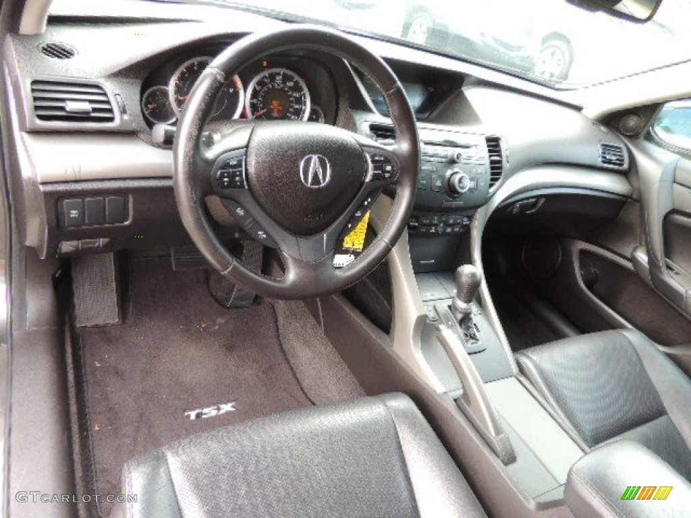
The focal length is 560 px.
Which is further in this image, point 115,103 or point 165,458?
point 115,103

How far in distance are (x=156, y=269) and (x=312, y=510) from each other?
4.22ft

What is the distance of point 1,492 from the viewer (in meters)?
1.24

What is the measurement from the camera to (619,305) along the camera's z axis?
7.77 feet

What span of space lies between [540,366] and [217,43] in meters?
1.20

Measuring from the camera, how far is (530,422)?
1.38m

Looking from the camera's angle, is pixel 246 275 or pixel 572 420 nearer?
pixel 246 275

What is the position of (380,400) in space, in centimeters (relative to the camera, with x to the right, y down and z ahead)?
(8, 31, 125)

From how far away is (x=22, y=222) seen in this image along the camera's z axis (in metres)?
1.43

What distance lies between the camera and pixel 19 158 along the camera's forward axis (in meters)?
1.24

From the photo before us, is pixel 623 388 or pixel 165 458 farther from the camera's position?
pixel 623 388

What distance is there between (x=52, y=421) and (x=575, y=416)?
1.32 m

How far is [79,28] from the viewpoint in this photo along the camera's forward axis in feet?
4.46

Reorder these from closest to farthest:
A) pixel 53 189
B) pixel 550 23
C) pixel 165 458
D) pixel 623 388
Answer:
1. pixel 165 458
2. pixel 53 189
3. pixel 623 388
4. pixel 550 23

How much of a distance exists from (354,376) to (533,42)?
2572 millimetres

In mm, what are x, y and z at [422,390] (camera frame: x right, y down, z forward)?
(198, 340, 1458)

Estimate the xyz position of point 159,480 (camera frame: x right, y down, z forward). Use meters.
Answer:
(-0.32, 0.38, 0.97)

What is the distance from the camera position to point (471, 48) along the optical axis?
7.58 ft

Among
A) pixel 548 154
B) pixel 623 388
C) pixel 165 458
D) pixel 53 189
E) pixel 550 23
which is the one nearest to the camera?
pixel 165 458

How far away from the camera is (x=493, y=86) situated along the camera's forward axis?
210cm

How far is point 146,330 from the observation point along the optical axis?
1.93m

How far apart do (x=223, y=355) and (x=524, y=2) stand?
9.06 feet

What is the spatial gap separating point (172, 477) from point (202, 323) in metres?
1.06
